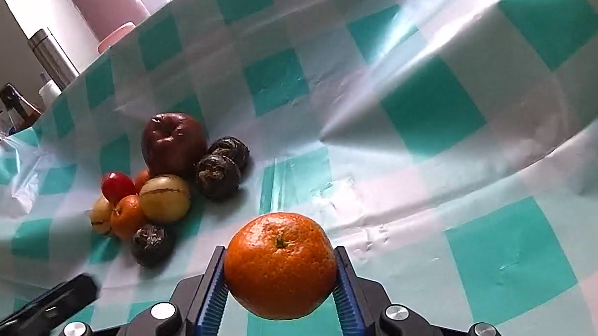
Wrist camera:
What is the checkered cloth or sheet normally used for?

Covering a table

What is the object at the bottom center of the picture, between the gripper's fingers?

An orange citrus fruit

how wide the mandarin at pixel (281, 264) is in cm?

4.2 cm, roughly.

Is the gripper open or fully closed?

Open, around a fruit

